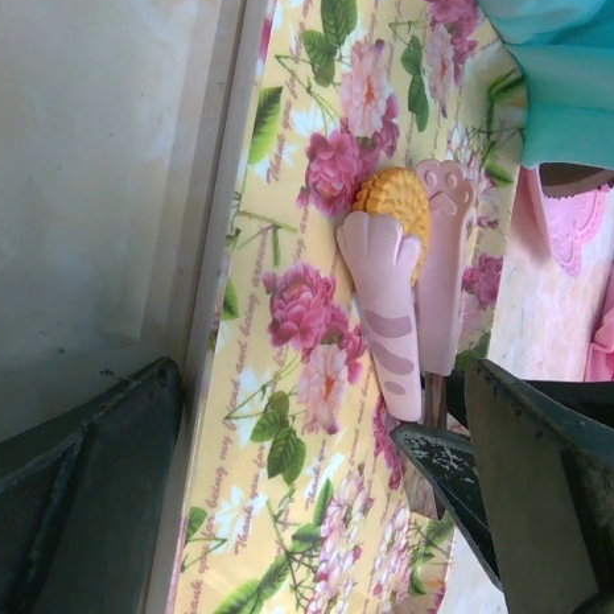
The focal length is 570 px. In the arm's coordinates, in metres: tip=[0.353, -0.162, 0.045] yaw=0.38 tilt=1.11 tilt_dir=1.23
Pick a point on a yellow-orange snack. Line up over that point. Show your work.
Yellow-orange snack: pixel (394, 192)
Going straight down, the gripper lands at: (235, 354)
Error right in the image ≈ 0.071 m
Error up in the image ≈ 0.050 m
Image right, in the arm's axes = (cos(yaw), sin(yaw)) = (cos(0.38), sin(0.38)) = (0.929, 0.371)
Image up, in the arm's axes = (-sin(yaw), cos(yaw)) = (-0.371, 0.929)
Move = error right × image right + error up × image up = 0.071 × (0.929, 0.371) + 0.050 × (-0.371, 0.929) = (0.047, 0.073) m
Target = tip + move = (0.353, -0.162) + (0.047, 0.073) = (0.400, -0.089) m
Length of the move = √(0.047² + 0.073²) = 0.087 m
Lined up before the move (within 0.02 m)? 0.087 ≥ 0.02, so no
